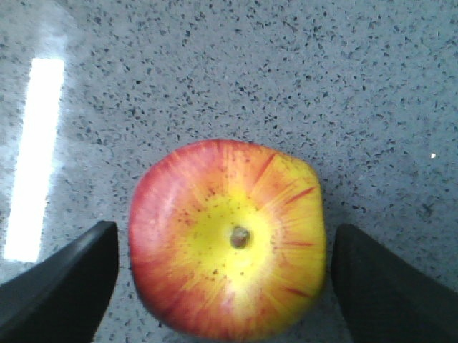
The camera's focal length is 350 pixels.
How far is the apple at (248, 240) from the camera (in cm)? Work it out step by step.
Real span ≈ 5.6 cm
Edges: (129, 240), (325, 240)
Span in the image = 325 - 129 = 196 px
Depth = focal length × real span / span in the image = 350 × 5.6 / 196 = 10.0 cm
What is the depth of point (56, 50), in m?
0.169
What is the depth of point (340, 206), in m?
0.165
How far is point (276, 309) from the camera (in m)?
0.097
